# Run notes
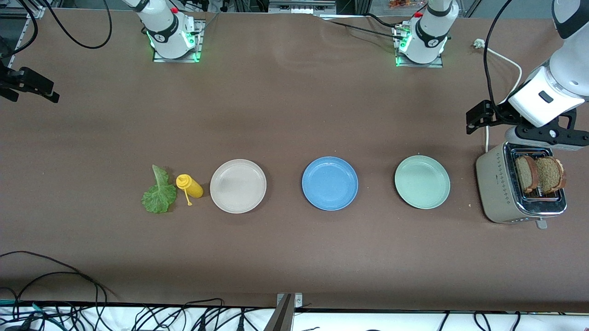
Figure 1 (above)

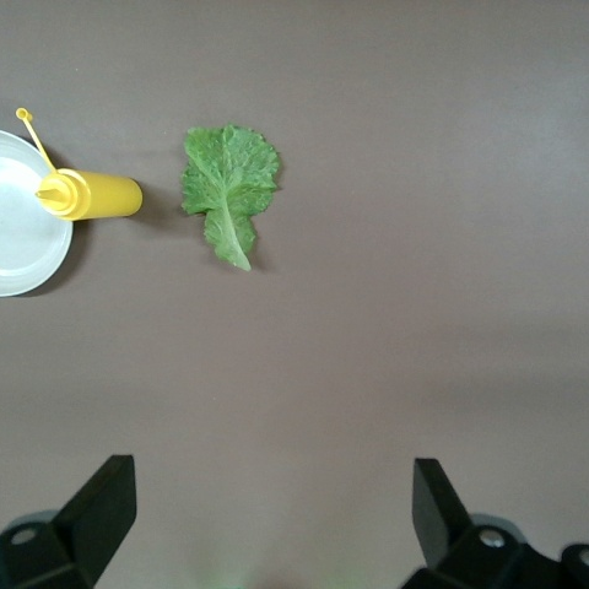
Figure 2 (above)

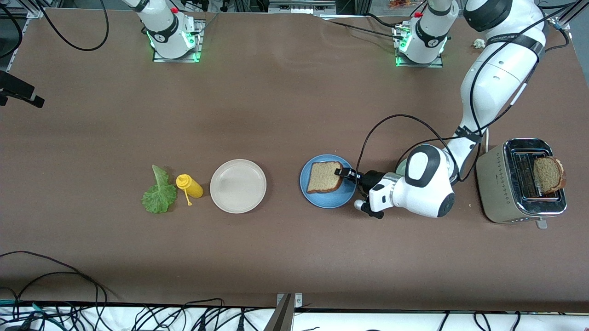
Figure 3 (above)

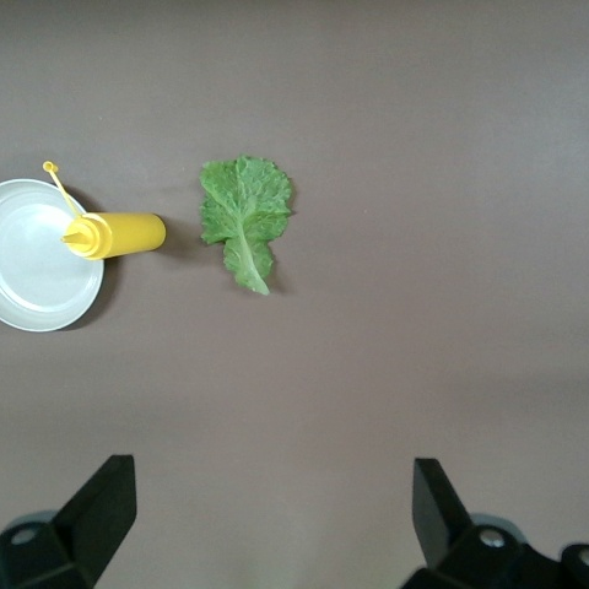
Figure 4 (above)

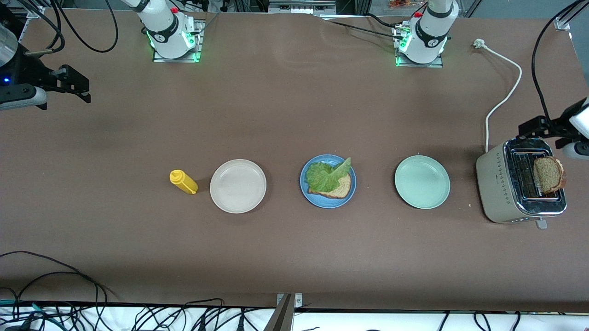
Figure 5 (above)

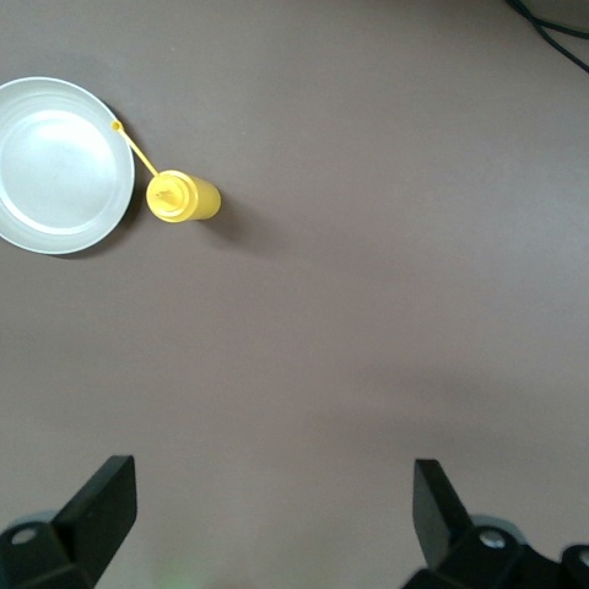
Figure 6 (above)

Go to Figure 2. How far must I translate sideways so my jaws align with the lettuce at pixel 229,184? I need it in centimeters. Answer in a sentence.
The side-to-side move that centers the gripper on the lettuce at pixel 229,184 is 7.8 cm left.
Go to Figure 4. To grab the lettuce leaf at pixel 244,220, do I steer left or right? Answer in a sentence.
The lettuce leaf at pixel 244,220 lies to the gripper's left.
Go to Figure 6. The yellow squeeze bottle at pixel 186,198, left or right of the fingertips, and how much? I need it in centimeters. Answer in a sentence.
Relative to the jaws, the side-to-side position of the yellow squeeze bottle at pixel 186,198 is 10.0 cm left.
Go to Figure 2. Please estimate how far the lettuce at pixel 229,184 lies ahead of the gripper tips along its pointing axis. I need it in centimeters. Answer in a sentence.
The gripper's remaining advance to be level with the lettuce at pixel 229,184 is 40.8 cm.
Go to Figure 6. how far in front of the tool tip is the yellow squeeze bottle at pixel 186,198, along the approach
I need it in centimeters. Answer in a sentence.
The axial distance from the jaws to the yellow squeeze bottle at pixel 186,198 is 28.8 cm.
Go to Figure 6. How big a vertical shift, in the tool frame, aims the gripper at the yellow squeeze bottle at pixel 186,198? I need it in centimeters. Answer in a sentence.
In the tool frame, the up-or-down offset from the tool line to the yellow squeeze bottle at pixel 186,198 is 11.8 cm up.
